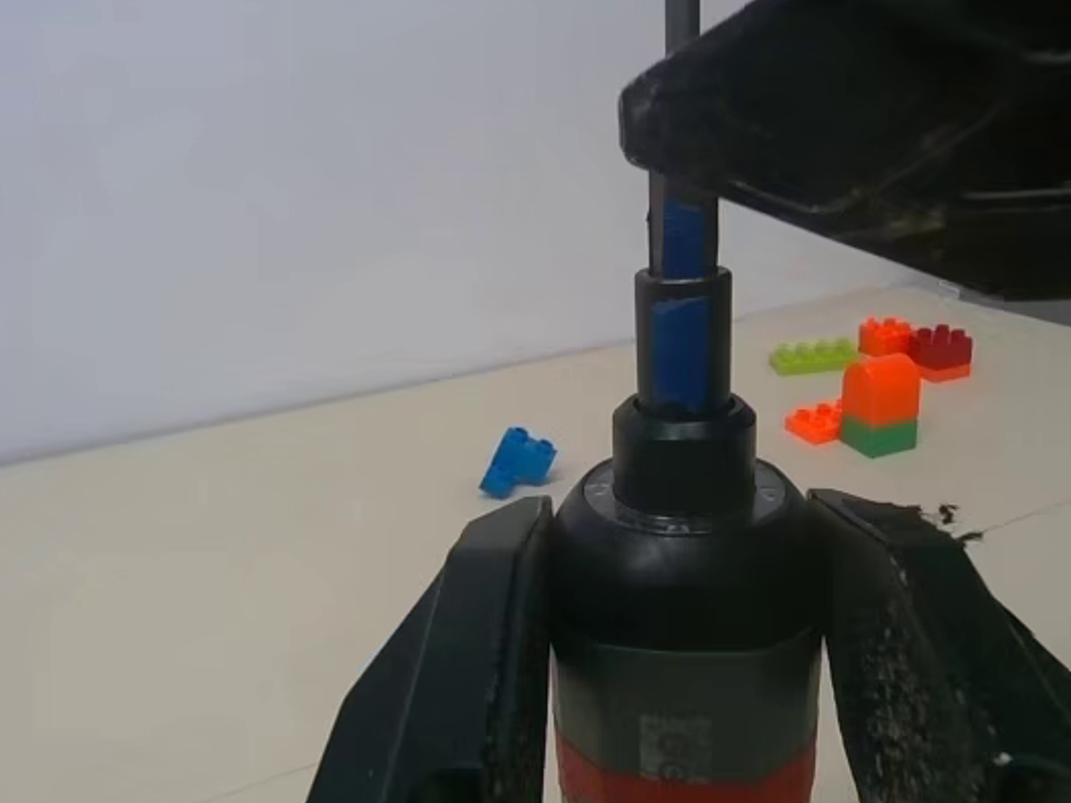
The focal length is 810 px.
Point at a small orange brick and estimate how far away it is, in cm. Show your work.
Position in the image: (814, 424)
Opposite edges: (786, 421), (840, 421)
Size in pixels = 840 - 786 = 54 px
True size ≈ 3.3 cm
Distance from the camera = focal length · true size / size in pixels = 810 · 3.3 / 54 = 49.5 cm
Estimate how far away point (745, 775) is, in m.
0.087
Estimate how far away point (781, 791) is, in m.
0.091
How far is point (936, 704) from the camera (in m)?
0.064
